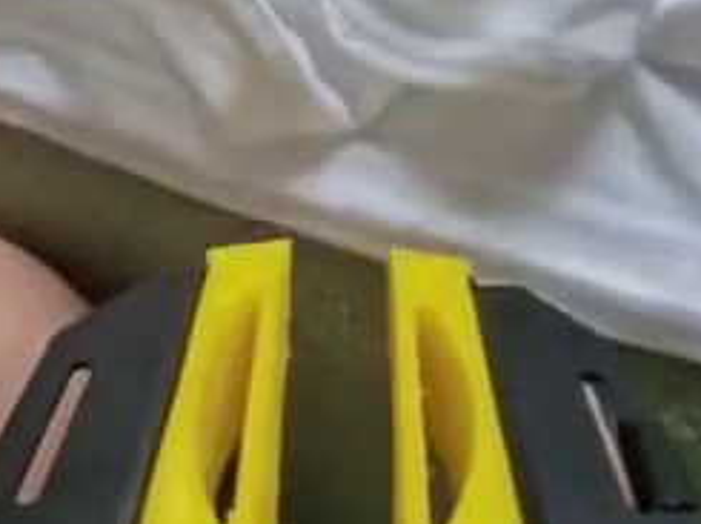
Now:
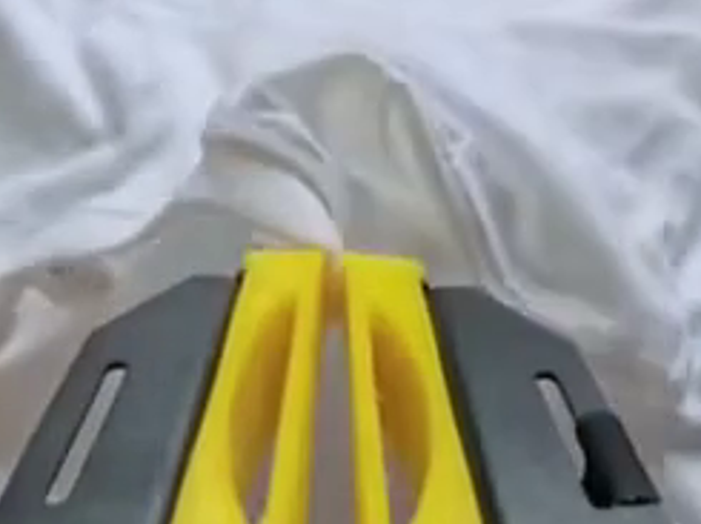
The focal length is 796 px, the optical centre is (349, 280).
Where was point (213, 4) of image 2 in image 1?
out of view
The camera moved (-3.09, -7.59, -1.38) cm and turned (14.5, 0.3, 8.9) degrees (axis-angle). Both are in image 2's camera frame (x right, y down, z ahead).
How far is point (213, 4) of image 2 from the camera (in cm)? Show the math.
In image 1: out of view, so can't triangulate
Depth ≈ 36.8 cm
